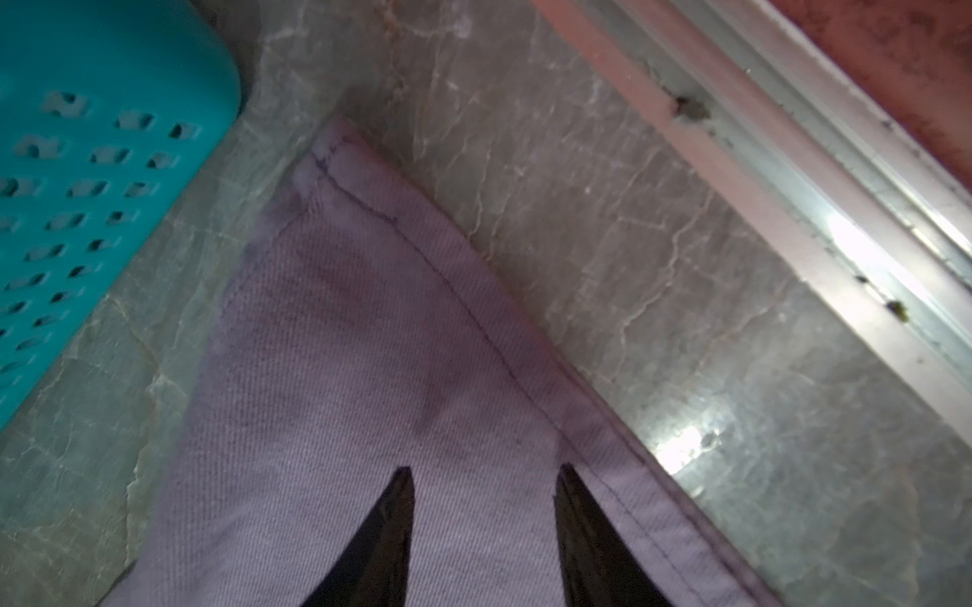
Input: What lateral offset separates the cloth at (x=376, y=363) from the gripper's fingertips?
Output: 34 millimeters to the left.
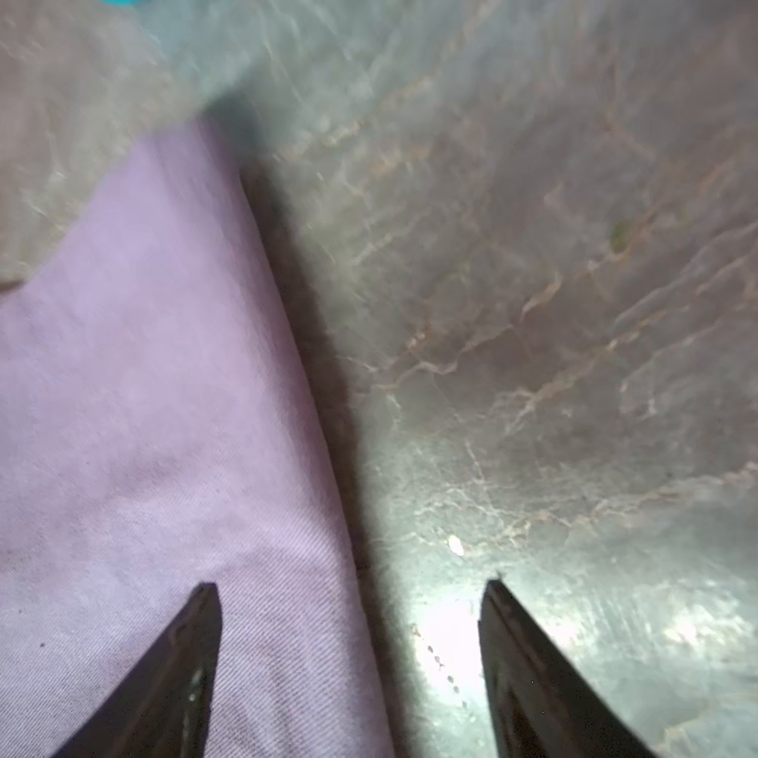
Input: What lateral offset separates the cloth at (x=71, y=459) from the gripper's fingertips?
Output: 119 millimeters to the left.
